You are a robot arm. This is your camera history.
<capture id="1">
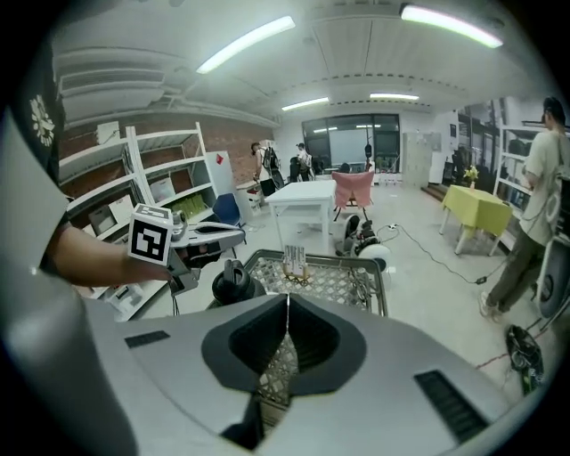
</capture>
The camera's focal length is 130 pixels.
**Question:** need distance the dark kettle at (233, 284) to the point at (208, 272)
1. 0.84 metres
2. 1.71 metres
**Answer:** 2

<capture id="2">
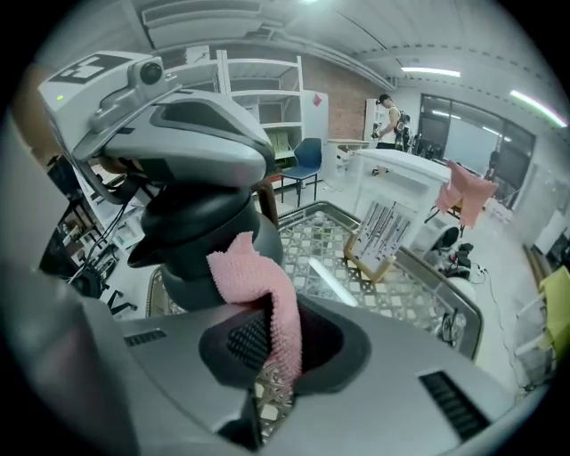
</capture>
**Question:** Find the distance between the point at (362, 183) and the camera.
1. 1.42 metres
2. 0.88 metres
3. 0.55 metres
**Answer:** 2

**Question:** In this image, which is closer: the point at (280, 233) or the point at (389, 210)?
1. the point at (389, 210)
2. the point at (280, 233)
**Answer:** 1

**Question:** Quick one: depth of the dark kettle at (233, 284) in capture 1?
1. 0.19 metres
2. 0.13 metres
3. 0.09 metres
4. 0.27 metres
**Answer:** 4

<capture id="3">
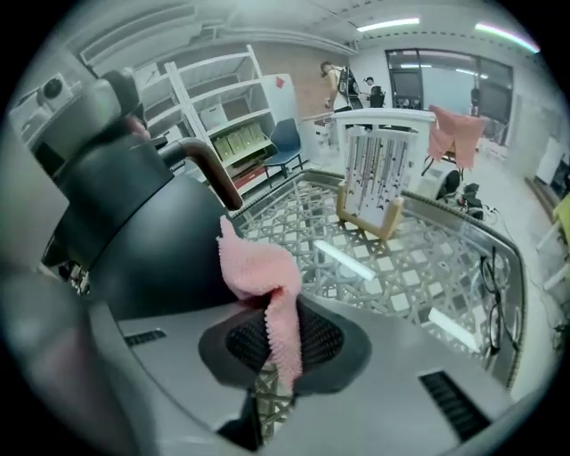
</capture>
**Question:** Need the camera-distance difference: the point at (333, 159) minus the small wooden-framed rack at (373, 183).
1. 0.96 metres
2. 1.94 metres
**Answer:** 2

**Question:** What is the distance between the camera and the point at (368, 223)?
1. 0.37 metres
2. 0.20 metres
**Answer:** 2

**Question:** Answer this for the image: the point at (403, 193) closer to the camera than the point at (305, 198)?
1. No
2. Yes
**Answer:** 2

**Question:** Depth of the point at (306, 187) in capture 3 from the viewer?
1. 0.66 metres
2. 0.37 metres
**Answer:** 2

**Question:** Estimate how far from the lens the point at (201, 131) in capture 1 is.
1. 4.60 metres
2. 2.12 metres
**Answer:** 2

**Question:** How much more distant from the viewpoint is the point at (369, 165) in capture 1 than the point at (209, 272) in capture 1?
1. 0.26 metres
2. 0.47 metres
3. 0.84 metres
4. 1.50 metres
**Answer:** 3

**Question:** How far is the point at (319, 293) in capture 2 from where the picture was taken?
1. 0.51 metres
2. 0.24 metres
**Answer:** 2

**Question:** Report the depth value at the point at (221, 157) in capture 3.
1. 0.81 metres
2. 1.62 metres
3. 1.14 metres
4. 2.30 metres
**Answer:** 2

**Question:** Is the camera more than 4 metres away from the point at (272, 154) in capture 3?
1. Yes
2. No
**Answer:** 2

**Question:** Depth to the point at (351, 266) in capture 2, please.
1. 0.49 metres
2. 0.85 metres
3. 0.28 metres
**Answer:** 3

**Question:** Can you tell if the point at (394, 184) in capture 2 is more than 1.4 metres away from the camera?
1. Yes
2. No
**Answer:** 2

